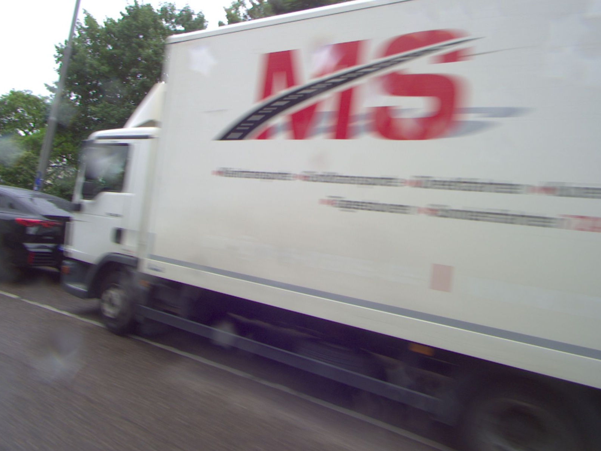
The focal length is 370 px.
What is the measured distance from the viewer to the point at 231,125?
3.55 meters

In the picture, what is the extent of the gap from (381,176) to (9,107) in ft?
122

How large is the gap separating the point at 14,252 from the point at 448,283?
255 inches

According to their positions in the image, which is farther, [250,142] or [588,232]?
[250,142]

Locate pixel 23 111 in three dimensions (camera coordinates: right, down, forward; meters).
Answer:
(-24.66, -9.76, 31.89)

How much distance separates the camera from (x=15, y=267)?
581cm

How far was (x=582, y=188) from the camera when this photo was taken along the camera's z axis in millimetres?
2354

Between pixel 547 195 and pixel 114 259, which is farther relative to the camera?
pixel 114 259

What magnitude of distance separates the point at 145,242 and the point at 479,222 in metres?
3.49

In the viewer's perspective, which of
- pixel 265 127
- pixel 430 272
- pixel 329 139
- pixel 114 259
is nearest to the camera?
pixel 430 272

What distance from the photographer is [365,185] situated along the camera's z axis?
287 centimetres

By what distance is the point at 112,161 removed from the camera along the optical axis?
170 inches

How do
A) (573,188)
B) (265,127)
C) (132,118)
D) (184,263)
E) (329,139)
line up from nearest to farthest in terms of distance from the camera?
(573,188) < (329,139) < (265,127) < (184,263) < (132,118)

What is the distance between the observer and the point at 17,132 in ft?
95.0

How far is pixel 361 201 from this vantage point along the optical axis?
9.63ft

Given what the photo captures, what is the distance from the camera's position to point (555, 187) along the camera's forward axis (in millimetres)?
2384

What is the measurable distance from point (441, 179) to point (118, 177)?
3.67 m

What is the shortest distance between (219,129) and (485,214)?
244cm

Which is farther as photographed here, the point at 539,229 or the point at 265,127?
the point at 265,127

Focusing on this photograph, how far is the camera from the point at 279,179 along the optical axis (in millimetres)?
3236

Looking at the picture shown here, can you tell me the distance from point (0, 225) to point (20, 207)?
16.3 inches

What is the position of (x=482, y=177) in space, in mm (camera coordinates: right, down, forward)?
(1231, -309, 2608)

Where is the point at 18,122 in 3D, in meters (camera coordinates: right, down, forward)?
(-23.77, -8.36, 30.15)
